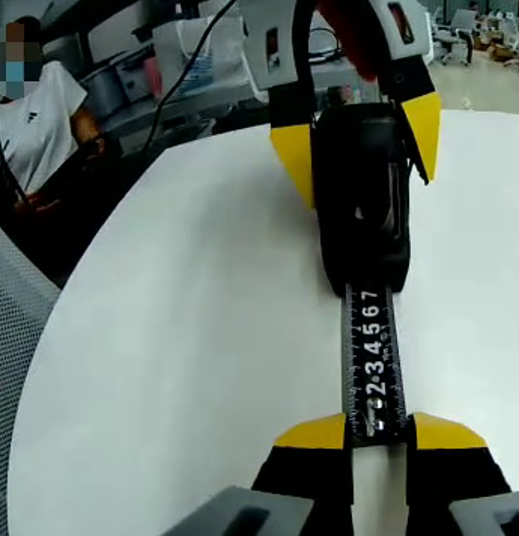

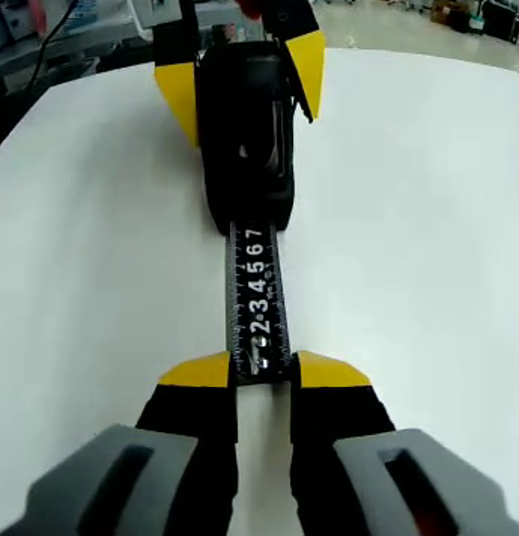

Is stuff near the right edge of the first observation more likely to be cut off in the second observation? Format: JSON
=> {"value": "no"}
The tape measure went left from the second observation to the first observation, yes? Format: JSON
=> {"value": "no"}
